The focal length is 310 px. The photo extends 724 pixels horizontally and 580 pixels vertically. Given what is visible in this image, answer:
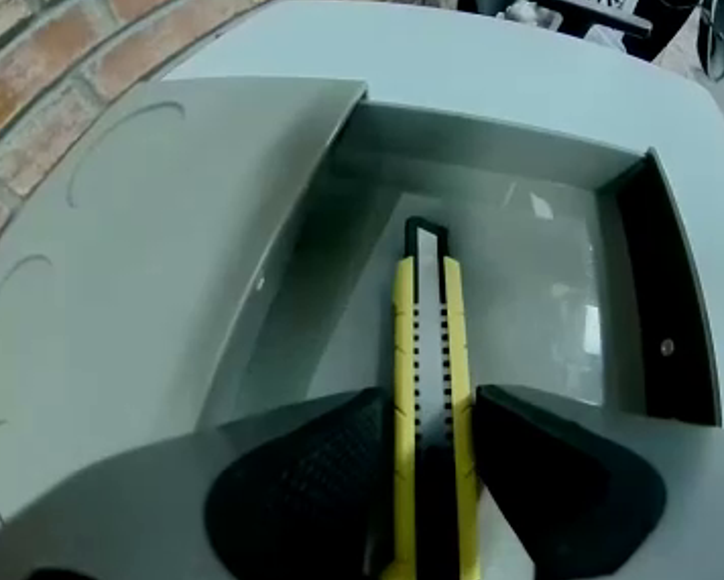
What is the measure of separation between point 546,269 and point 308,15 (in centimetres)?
40.3

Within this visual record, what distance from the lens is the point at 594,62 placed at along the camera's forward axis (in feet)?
0.643

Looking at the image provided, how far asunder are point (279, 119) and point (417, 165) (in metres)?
0.077

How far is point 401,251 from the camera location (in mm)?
141

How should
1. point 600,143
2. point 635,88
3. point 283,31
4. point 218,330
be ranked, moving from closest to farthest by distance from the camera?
point 218,330 < point 600,143 < point 635,88 < point 283,31

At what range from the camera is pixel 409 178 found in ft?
0.513

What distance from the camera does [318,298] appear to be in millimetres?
137

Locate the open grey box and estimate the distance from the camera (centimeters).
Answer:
(586, 198), 13.7 centimeters

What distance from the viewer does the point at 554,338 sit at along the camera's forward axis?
114 millimetres

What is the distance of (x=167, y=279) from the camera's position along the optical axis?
98mm

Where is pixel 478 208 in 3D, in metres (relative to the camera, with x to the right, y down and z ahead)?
(0.059, -0.041, 0.144)

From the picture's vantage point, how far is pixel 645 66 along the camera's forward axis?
0.626ft

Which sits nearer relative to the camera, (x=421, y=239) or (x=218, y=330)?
(x=218, y=330)

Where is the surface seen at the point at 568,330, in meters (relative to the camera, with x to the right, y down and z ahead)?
(0.088, 0.020, 0.114)

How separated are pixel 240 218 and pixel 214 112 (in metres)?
0.080

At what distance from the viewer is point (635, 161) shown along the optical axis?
110 mm

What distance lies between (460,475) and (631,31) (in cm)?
72.1

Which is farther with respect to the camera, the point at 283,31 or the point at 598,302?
the point at 283,31
